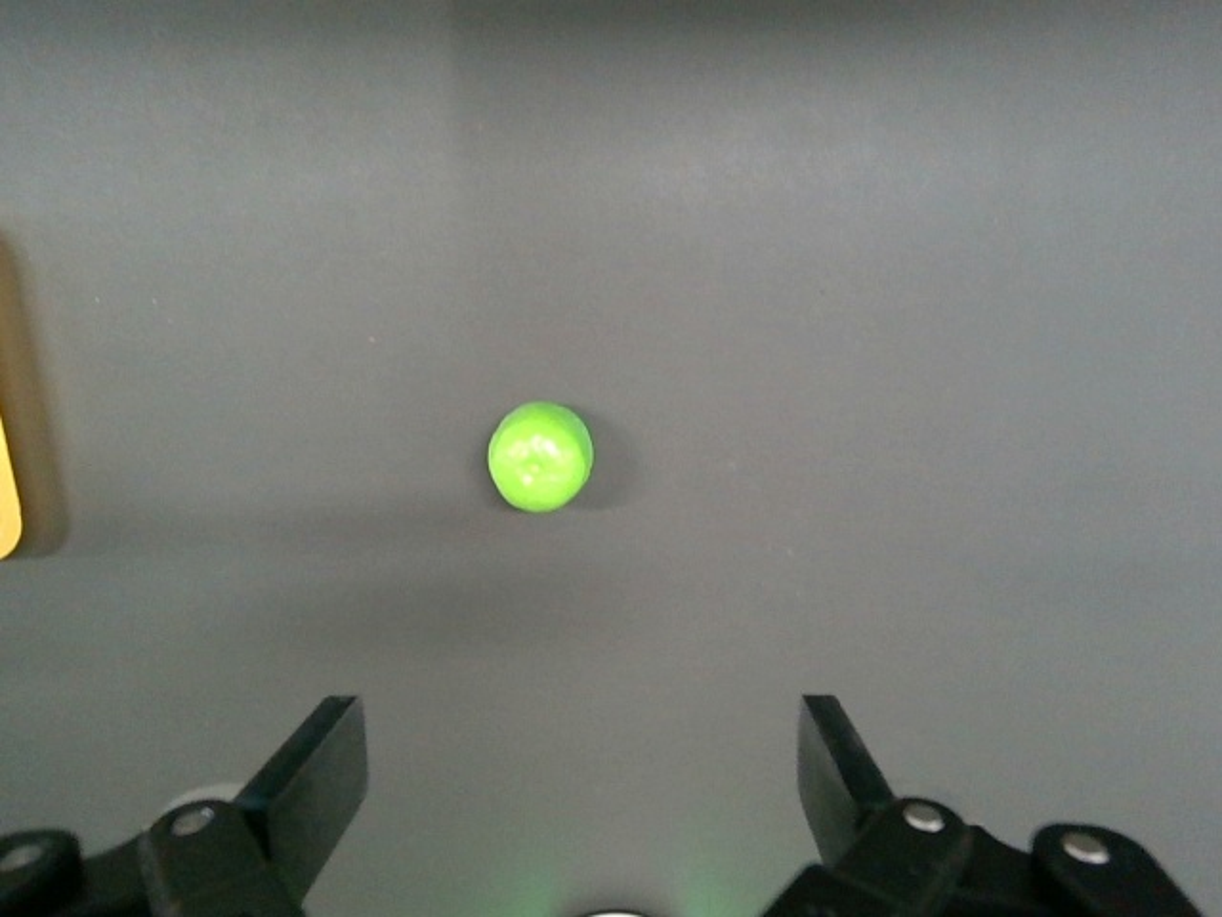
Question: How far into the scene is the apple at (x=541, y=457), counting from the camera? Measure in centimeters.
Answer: 51.1 centimeters

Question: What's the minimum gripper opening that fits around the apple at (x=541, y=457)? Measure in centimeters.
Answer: 7.6 centimeters

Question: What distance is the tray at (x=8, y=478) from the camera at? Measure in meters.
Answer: 0.558 meters

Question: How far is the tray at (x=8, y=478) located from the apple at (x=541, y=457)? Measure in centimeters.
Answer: 41.5 centimeters

